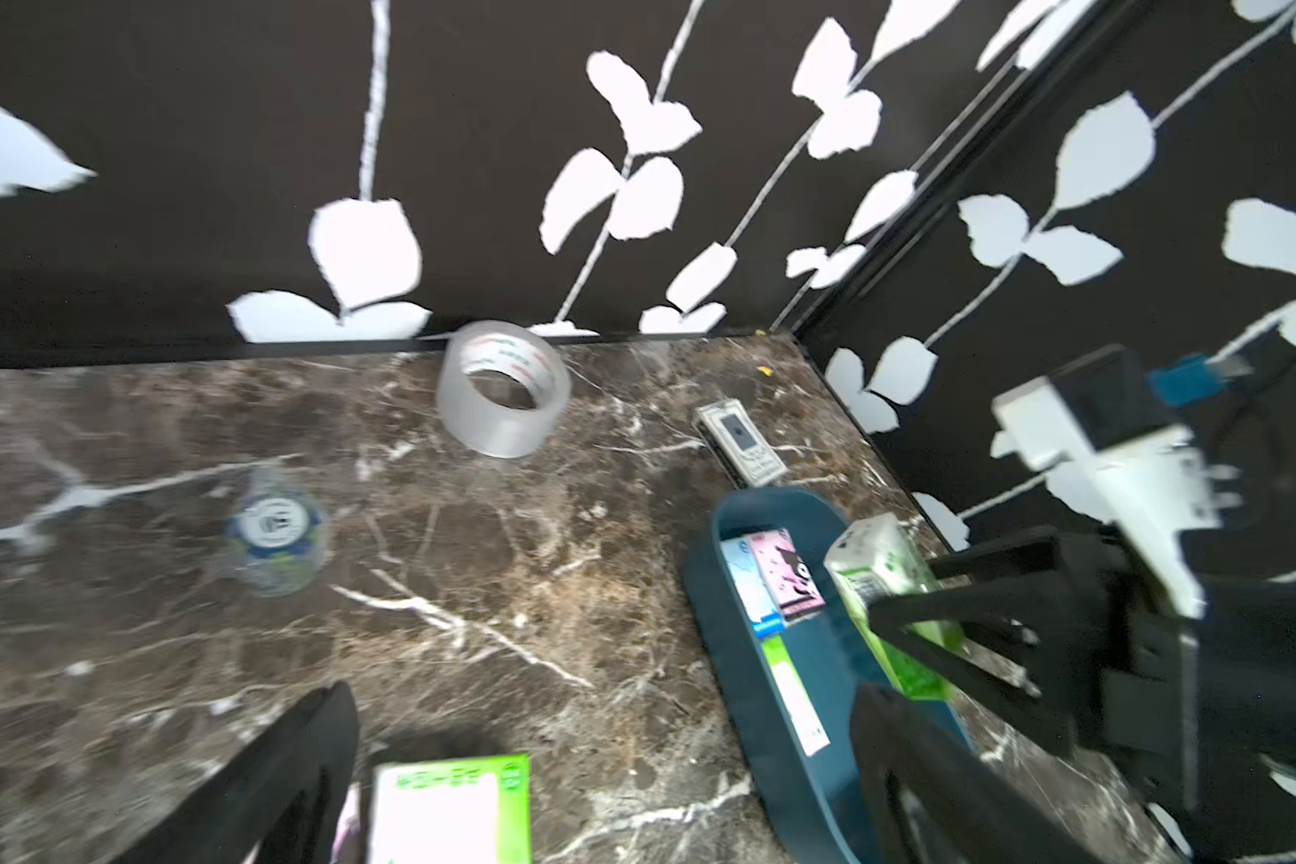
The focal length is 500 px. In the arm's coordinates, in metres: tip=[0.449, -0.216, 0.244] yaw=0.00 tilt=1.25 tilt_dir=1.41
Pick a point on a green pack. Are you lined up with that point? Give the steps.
Green pack: at (452, 820)
Going straight down, the gripper lands at: (424, 833)
Offset right in the picture ~ 0.011 m
Offset up in the picture ~ 0.005 m
Picture right, in the arm's axes = (cos(yaw), sin(yaw)) = (cos(0.00), sin(0.00)) = (1.000, 0.000)
Picture up, in the arm's axes = (-sin(yaw), cos(yaw)) = (0.000, 1.000)
Move = offset right * picture right + offset up * picture up = 0.011 * (1.000, 0.000) + 0.005 * (0.000, 1.000) = (0.011, 0.005) m
Target = tip + move = (0.449, -0.216) + (0.011, 0.005) = (0.460, -0.211) m
Length of the move = sqrt(0.011**2 + 0.005**2) = 0.012 m
Lined up (within 0.02 m)? 0.012 < 0.02, so yes
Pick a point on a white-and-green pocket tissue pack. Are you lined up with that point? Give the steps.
White-and-green pocket tissue pack: at (881, 567)
Going straight down, the gripper lands at: (424, 833)
Offset right in the picture ~ 0.165 m
Offset up in the picture ~ 0.088 m
Picture right, in the arm's axes = (cos(yaw), sin(yaw)) = (cos(0.00), sin(0.00)) = (1.000, 0.000)
Picture up, in the arm's axes = (-sin(yaw), cos(yaw)) = (0.000, 1.000)
Move = offset right * picture right + offset up * picture up = 0.165 * (1.000, 0.000) + 0.088 * (0.000, 1.000) = (0.165, 0.088) m
Target = tip + move = (0.449, -0.216) + (0.165, 0.088) = (0.614, -0.128) m
Length of the move = sqrt(0.165**2 + 0.088**2) = 0.187 m
Lined up (within 0.02 m)? 0.187 >= 0.02, so no
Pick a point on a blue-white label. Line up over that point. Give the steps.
Blue-white label: at (273, 528)
Going straight down, the gripper lands at: (424, 833)
Offset right in the picture ~ -0.106 m
Offset up in the picture ~ 0.107 m
Picture right, in the arm's axes = (cos(yaw), sin(yaw)) = (cos(0.00), sin(0.00)) = (1.000, 0.000)
Picture up, in the arm's axes = (-sin(yaw), cos(yaw)) = (0.000, 1.000)
Move = offset right * picture right + offset up * picture up = -0.106 * (1.000, 0.000) + 0.107 * (0.000, 1.000) = (-0.106, 0.107) m
Target = tip + move = (0.449, -0.216) + (-0.106, 0.107) = (0.343, -0.109) m
Length of the move = sqrt((-0.106)**2 + 0.107**2) = 0.151 m
Lined up before moving (within 0.02 m)? 0.151 >= 0.02, so no
